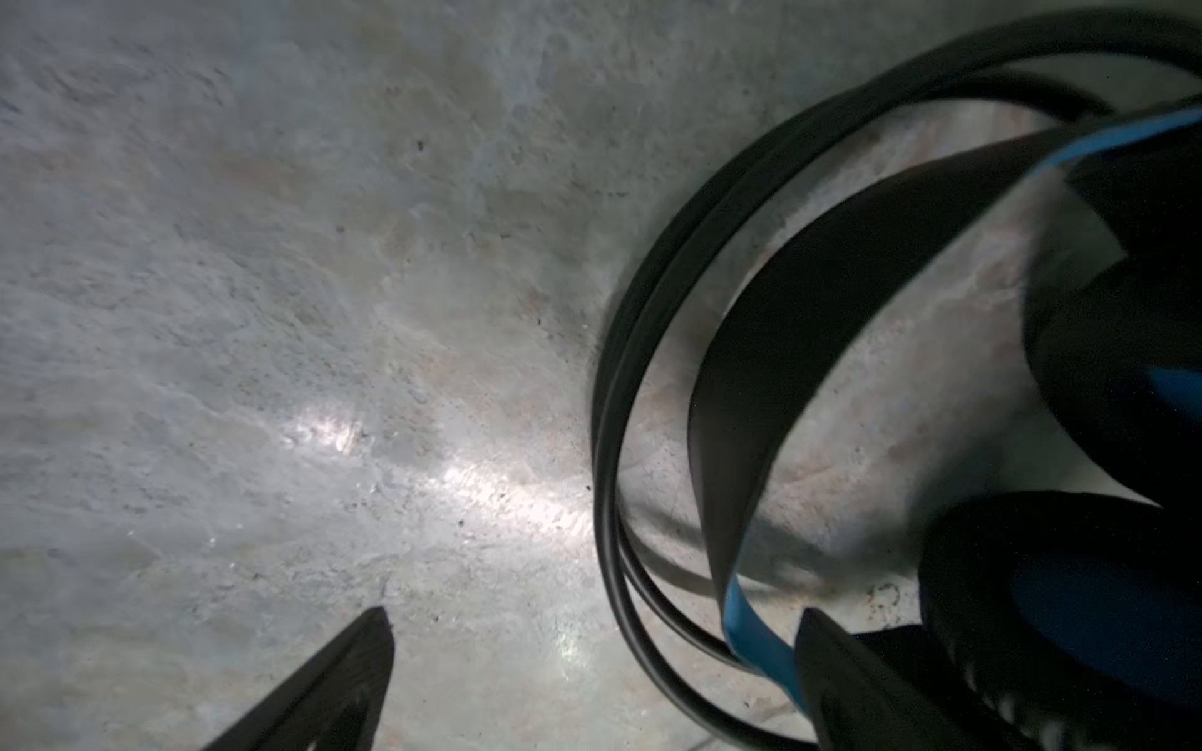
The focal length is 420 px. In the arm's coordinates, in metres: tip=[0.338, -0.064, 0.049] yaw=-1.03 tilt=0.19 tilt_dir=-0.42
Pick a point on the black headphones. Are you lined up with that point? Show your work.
Black headphones: at (1033, 655)
Spot straight below the gripper: (566, 507)
Error right in the image ≈ 0.122 m
Error up in the image ≈ -0.024 m
Image right, in the arm's axes = (cos(yaw), sin(yaw)) = (cos(-1.03), sin(-1.03)) = (0.515, -0.857)
Image up, in the arm's axes = (-sin(yaw), cos(yaw)) = (0.857, 0.515)
Move = error right × image right + error up × image up = 0.122 × (0.515, -0.857) + (-0.024) × (0.857, 0.515) = (0.042, -0.117) m
Target = tip + move = (0.338, -0.064) + (0.042, -0.117) = (0.380, -0.181) m
Distance to move = √(0.042² + (-0.117)²) = 0.124 m
Lined up (within 0.02 m)? 0.124 ≥ 0.02, so no
